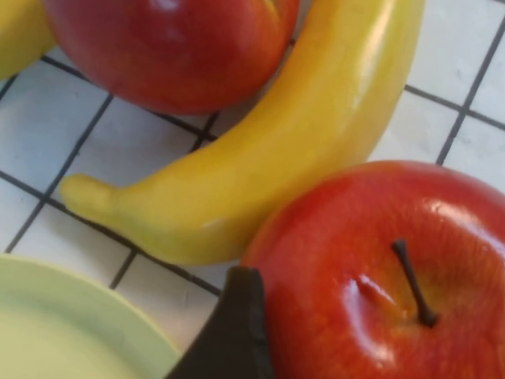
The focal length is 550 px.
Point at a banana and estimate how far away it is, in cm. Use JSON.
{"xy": [193, 214], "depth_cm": 15.9}
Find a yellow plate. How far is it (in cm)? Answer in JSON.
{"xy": [32, 337], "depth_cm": 18.4}
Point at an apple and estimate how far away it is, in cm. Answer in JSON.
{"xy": [387, 264], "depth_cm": 10.6}
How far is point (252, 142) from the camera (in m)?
0.160
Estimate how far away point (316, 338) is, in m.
0.101
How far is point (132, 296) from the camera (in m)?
0.186
